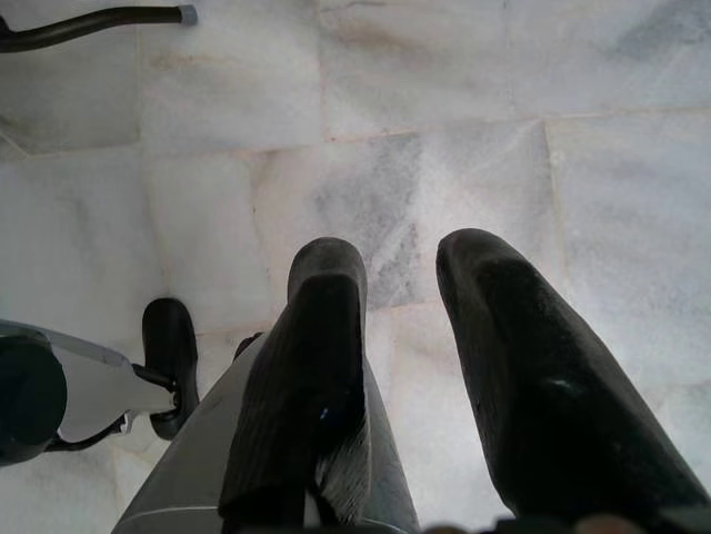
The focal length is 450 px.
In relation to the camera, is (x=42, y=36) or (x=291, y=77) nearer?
(x=42, y=36)

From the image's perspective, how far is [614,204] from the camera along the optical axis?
63.8 centimetres

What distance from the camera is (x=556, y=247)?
0.634 m

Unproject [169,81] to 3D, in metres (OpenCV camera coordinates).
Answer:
(-0.276, -0.262, 0.652)

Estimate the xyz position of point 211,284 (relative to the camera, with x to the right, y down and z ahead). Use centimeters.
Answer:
(-20.7, 3.1, 63.3)

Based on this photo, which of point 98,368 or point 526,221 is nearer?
point 98,368

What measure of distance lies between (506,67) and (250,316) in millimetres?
511

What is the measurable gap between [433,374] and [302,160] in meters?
0.352

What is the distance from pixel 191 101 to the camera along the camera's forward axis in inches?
25.59

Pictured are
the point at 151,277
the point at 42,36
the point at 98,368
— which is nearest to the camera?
the point at 98,368

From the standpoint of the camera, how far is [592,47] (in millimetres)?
653

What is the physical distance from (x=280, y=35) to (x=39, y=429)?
57.5 cm

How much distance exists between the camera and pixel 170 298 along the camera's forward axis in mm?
633

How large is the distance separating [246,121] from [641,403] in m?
0.653

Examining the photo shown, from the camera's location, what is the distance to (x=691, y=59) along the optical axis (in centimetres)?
65.1

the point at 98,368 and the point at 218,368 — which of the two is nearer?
the point at 98,368

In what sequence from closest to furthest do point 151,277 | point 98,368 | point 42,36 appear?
1. point 98,368
2. point 42,36
3. point 151,277

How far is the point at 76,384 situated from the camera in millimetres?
366

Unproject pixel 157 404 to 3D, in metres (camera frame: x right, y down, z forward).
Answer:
(-0.240, 0.169, 0.534)

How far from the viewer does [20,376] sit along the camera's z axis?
304 millimetres

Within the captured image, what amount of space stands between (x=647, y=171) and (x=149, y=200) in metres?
0.711

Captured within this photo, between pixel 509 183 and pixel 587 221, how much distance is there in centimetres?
12.2

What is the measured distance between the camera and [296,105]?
2.127 ft
